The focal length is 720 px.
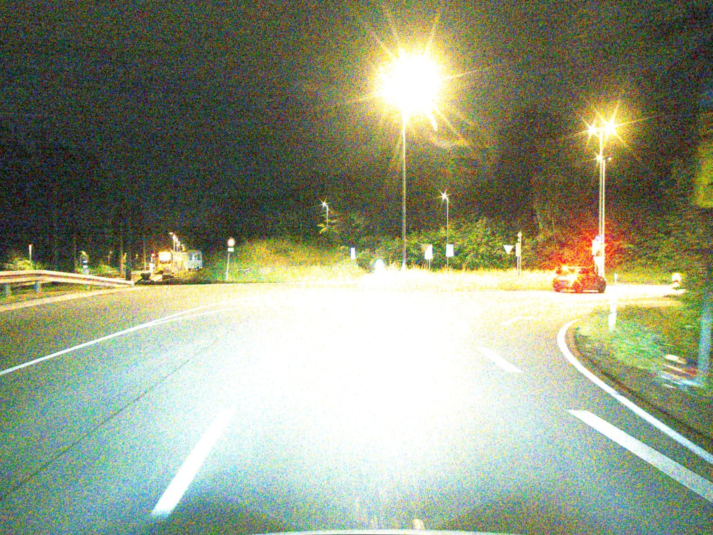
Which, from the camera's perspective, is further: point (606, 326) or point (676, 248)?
point (606, 326)

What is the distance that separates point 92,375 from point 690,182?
8199mm

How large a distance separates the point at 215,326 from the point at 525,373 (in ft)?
25.4

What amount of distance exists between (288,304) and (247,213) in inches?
1750

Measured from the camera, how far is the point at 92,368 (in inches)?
385

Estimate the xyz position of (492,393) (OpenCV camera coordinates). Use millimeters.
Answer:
(1626, 1437, 8625)

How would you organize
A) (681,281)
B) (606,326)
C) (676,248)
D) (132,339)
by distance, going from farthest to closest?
(606,326), (681,281), (676,248), (132,339)

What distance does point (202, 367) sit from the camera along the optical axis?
1015 cm

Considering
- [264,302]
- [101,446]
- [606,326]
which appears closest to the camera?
[101,446]

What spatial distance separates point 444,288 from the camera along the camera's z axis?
39617 millimetres

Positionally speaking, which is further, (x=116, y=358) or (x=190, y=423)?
(x=116, y=358)

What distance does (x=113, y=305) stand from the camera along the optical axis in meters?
20.7

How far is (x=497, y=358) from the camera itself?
12238 millimetres

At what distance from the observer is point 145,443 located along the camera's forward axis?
598 centimetres

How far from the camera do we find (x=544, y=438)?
21.3 feet

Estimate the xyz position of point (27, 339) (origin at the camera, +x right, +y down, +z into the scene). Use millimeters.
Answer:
(-5814, 1216, 12746)

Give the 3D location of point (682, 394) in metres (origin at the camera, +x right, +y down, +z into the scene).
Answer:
(4.19, 1.55, 9.24)

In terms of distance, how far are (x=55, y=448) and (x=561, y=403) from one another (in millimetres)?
5366

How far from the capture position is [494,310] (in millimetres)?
26576

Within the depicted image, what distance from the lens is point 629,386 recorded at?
10.2 meters

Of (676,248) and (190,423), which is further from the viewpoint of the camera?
(676,248)

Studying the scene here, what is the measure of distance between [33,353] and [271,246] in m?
40.5

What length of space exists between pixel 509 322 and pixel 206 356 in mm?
11750
